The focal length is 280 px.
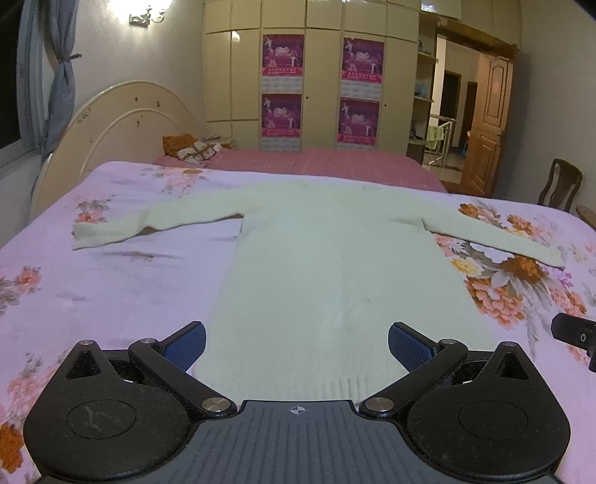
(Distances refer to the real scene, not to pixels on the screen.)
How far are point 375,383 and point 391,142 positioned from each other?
2.844 m

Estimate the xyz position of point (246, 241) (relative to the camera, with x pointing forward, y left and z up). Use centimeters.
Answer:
(47.3, 9.4, 3.2)

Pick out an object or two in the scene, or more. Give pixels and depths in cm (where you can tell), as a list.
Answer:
- floral bedspread (111,282): 36.4 cm
- pale green long-sleeved sweater (317,260): 43.8 cm
- headboard (111,126): 116.5 cm
- wardrobe (317,75): 226.0 cm
- wooden chair (559,185)
- pink cover (317,159): 186.9 cm

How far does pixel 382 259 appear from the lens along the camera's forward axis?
0.449 metres

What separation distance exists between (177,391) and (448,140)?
5.455 metres

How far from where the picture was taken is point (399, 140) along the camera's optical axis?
2.603 meters

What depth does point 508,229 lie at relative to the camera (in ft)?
1.910

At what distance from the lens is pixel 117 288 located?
1.164 ft

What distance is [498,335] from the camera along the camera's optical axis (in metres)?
0.315

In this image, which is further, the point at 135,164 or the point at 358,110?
the point at 358,110

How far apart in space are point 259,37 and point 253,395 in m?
2.910

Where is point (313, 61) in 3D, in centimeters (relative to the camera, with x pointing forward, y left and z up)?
(218.6, -12.4, 188.8)

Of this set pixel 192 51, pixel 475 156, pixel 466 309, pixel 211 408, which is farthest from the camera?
pixel 475 156

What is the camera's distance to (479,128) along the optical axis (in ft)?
9.061

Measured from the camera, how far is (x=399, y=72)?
7.154ft

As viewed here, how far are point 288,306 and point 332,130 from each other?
8.600 ft

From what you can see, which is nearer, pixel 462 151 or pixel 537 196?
pixel 537 196

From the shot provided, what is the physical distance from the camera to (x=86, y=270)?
0.378 metres
